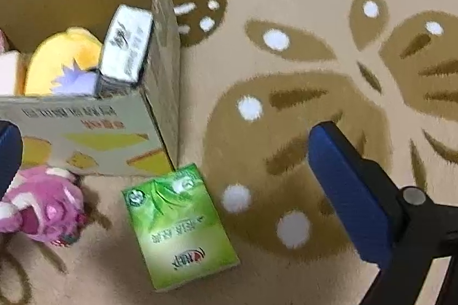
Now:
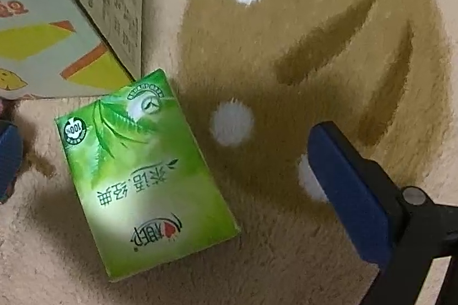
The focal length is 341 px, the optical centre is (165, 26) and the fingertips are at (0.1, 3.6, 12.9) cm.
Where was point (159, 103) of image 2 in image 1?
[193, 183]
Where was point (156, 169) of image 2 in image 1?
[190, 222]
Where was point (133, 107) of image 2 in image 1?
[176, 185]
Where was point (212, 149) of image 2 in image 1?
[223, 213]
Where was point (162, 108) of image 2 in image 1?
[195, 186]
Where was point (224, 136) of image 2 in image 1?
[230, 206]
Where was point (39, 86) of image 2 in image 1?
[107, 167]
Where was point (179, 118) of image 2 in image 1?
[204, 192]
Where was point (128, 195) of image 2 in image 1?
[172, 237]
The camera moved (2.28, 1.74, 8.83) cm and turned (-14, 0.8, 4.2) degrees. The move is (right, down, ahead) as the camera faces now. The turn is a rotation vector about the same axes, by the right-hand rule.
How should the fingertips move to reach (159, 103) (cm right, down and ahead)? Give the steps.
In image 1: (193, 183)
Lens distortion: too large to triangulate
Depth by eye ≈ 13.3 cm
Right of the camera = (x - centre x) * depth / focal length = (159 - 165) * 13.3 / 341 = -0.2 cm
Down from the camera = (y - centre y) * depth / focal length = (103 - 26) * 13.3 / 341 = 3.0 cm
From the fingertips = (right, down, depth) - fingertips = (-0.2, 3.0, 13.3) - (0.1, 3.6, 12.9) = (-0.3, -0.6, 0.4) cm
Between the fingers? maybe
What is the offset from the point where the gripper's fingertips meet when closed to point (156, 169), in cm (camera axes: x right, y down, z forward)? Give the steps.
In image 1: (190, 222)
Lens distortion: too large to triangulate
Depth by eye ≈ 11.8 cm
Right of the camera ≈ -0.4 cm
Down from the camera ≈ 5.3 cm
From the fingertips = (right, down, depth) - fingertips = (-0.4, 5.3, 11.8) - (0.1, 3.6, 12.9) = (-0.5, 1.7, -1.1) cm
Between the fingers? maybe
